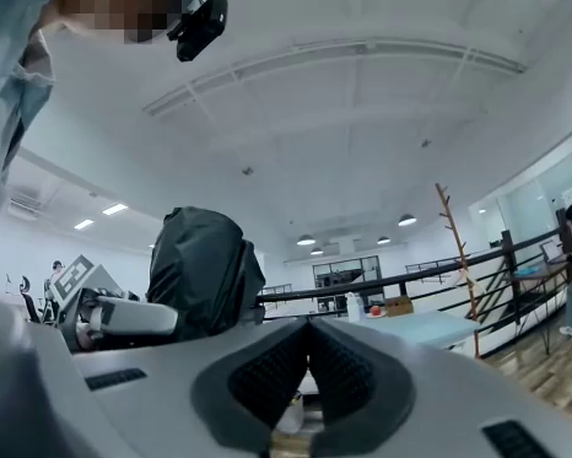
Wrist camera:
### Estimate, in the real 3D scene, the distance from the umbrella at pixel x=205, y=273 to pixel x=178, y=268.
Around 0.03 metres.

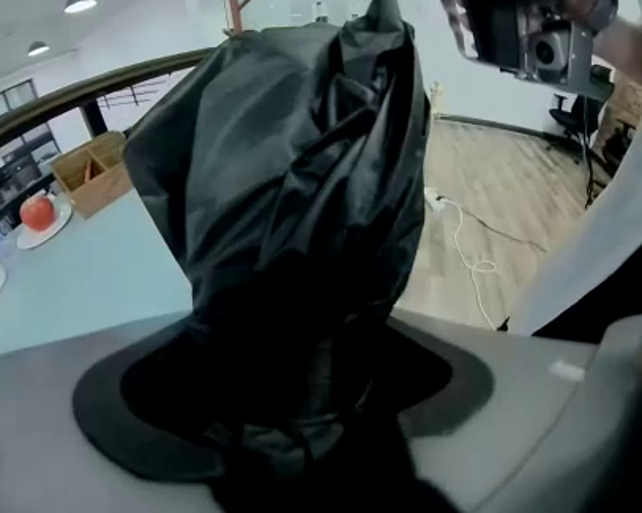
### Estimate, in the real 3D scene, the distance from pixel x=142, y=221 to pixel x=209, y=13.
Around 4.87 metres.

